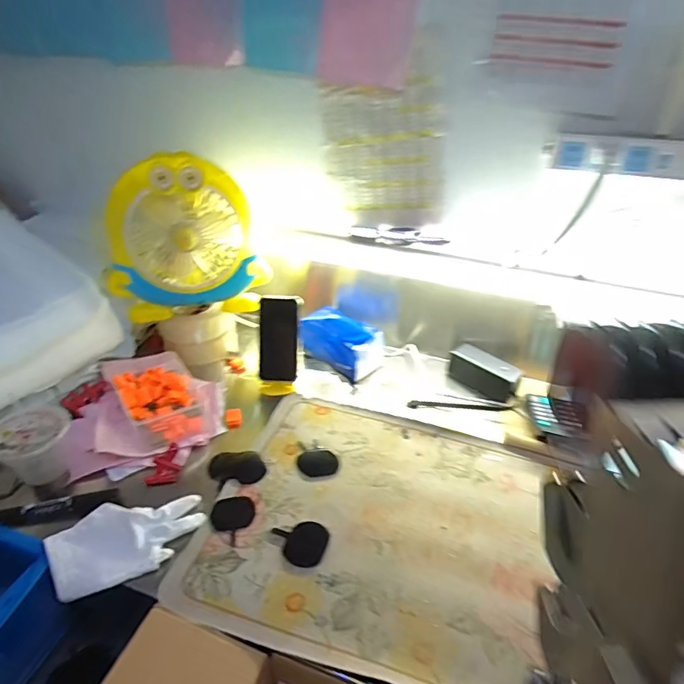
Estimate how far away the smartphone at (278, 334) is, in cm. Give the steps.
Edges: (279, 297), (277, 382)
Physical size across the line of sight ≈ 14.9 cm
Apparent size = √((279 − 277)² + (382 − 297)²) = 85 px
Focal length ≈ 460 px
Depth = focal length × physical size ÷ apparent size = 460 × 14.9 ÷ 85 = 80.6 cm
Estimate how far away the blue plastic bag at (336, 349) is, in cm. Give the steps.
Edges: (302, 318), (380, 367)
Physical size across the line of sight ≈ 17.6 cm
Apparent size = √((380 − 302)² + (367 − 318)²) = 92 px
Depth = focal length × physical size ÷ apparent size = 460 × 17.6 ÷ 92 = 88.0 cm
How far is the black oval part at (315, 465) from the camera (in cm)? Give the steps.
Edges: (296, 463), (339, 463)
Physical size across the line of sight ≈ 6.4 cm
Apparent size = 339 − 296 = 43 px
Depth = focal length × physical size ÷ apparent size = 460 × 6.4 ÷ 43 = 68.5 cm
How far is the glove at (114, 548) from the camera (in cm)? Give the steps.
Edges: (46, 560), (202, 499)
Physical size across the line of sight ≈ 20.1 cm
Apparent size = √((202 − 46)² + (560 − 499)²) = 168 px
Depth = focal length × physical size ÷ apparent size = 460 × 20.1 ÷ 168 = 55.0 cm
